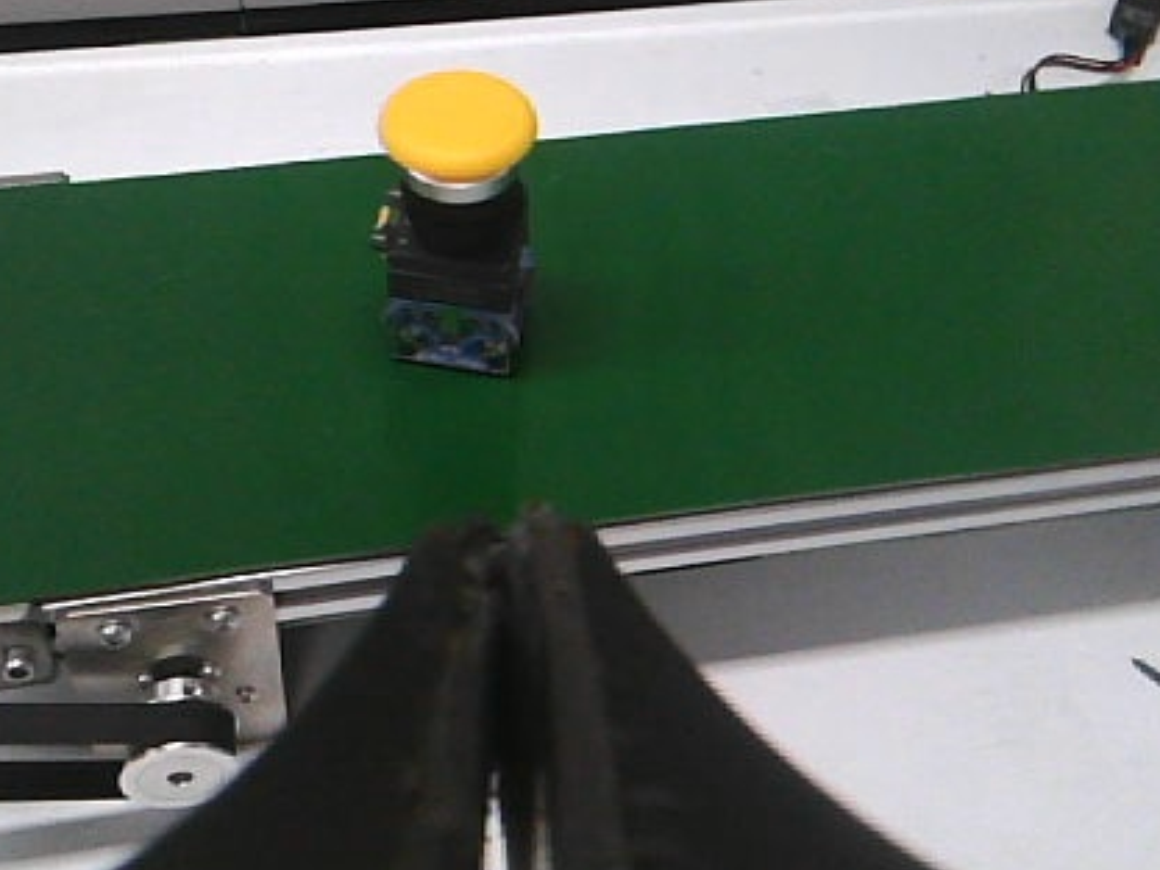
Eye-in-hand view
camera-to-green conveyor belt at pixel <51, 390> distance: 355mm
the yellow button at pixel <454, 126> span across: 36mm
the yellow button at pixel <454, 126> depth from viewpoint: 310mm
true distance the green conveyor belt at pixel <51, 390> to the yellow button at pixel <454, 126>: 131mm
